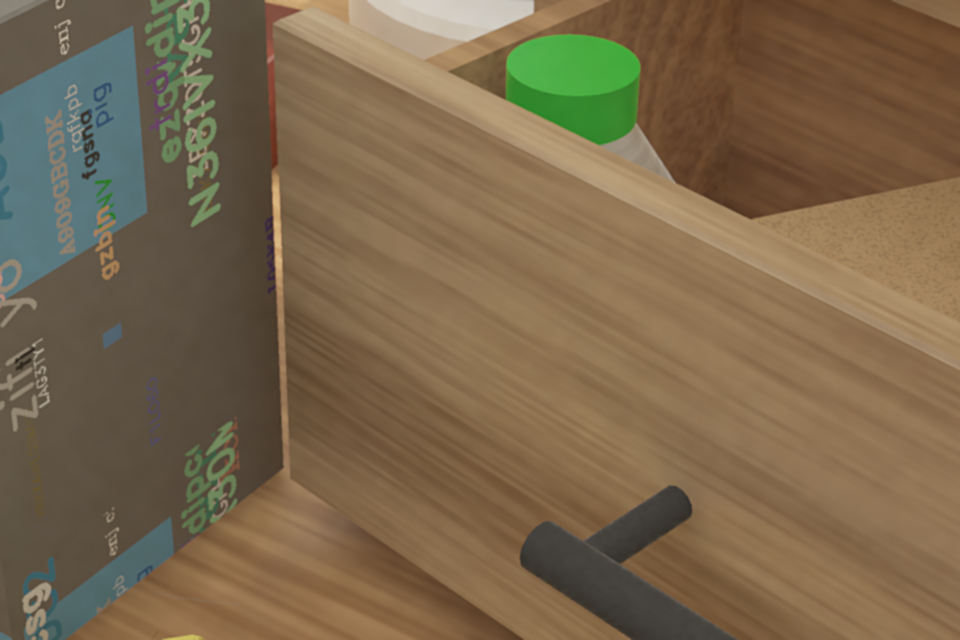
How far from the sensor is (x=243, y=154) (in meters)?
0.512

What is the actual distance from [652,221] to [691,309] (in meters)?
0.018

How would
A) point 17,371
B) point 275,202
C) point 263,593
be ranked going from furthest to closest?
point 275,202, point 263,593, point 17,371

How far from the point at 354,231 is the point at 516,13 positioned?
0.845 ft

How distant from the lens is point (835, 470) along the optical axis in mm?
403

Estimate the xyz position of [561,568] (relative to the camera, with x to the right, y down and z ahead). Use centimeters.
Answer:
(1.6, 4.8, 41.8)

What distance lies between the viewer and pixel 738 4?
584 millimetres

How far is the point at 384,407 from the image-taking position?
0.504 m

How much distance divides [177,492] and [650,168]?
5.62 inches

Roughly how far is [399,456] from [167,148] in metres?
0.089

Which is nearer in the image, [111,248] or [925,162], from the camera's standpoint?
[111,248]

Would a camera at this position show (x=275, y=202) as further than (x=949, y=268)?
Yes

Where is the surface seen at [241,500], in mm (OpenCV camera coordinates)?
(-62, 47, 562)

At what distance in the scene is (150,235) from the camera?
493 millimetres

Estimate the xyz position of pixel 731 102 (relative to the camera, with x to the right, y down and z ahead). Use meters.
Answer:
(0.069, -0.060, 0.602)

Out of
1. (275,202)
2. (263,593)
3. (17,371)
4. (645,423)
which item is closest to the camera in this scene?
(645,423)

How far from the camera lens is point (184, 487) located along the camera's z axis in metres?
0.538

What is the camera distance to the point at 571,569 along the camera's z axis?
0.417 metres

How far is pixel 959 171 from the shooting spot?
55.5 centimetres

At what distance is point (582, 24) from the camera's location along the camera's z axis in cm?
53.9

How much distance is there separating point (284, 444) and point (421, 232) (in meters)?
0.134

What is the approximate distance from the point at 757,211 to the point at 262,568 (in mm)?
176
